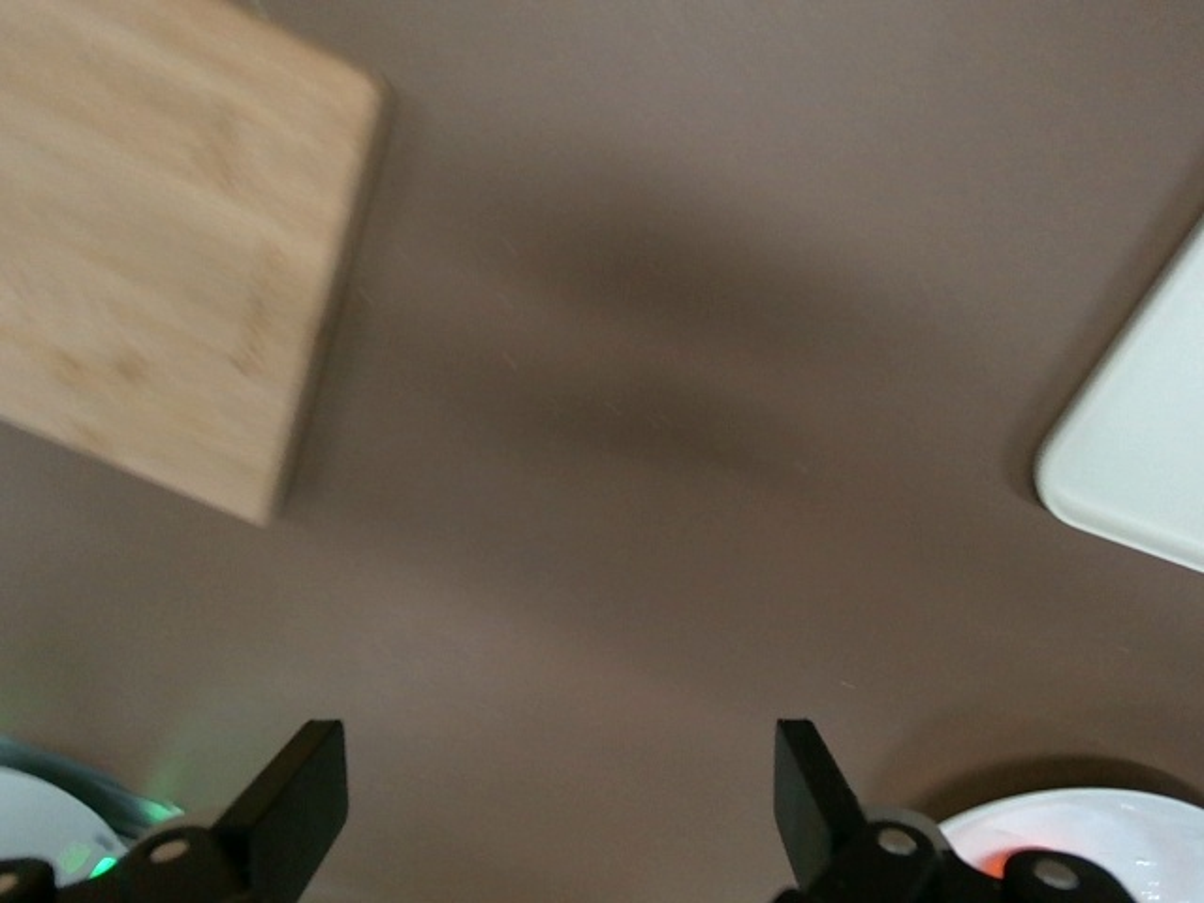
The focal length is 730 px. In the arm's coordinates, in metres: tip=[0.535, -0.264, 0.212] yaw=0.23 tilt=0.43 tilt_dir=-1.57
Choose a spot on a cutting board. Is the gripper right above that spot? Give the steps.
Cutting board: at (185, 145)
Where the gripper would land: (630, 367)
Error right in the image ≈ -0.189 m
Error up in the image ≈ 0.105 m
Image right, in the arm's axes = (cos(yaw), sin(yaw)) = (cos(0.23), sin(0.23)) = (0.974, 0.228)
Image up, in the arm's axes = (-sin(yaw), cos(yaw)) = (-0.228, 0.974)
Move = error right × image right + error up × image up = -0.189 × (0.974, 0.228) + 0.105 × (-0.228, 0.974) = (-0.208, 0.059) m
New position = tip + move = (0.535, -0.264) + (-0.208, 0.059) = (0.327, -0.205) m
Distance to move = √((-0.208)² + 0.059²) = 0.216 m
Lined up (within 0.02 m)? 0.216 ≥ 0.02, so no
